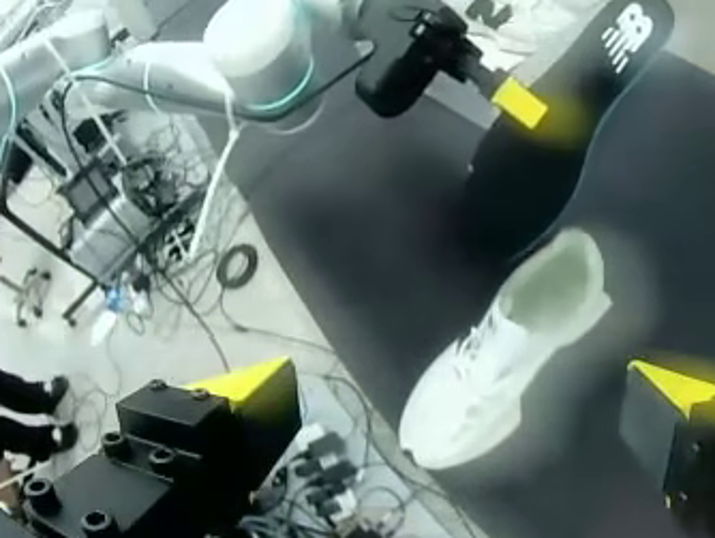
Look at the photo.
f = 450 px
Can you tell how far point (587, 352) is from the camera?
0.445 m
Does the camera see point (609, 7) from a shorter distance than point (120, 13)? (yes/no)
yes
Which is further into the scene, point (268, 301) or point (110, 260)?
point (110, 260)
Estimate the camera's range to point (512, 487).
0.421 m
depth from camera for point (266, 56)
0.413 m
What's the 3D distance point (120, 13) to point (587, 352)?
4.496 m
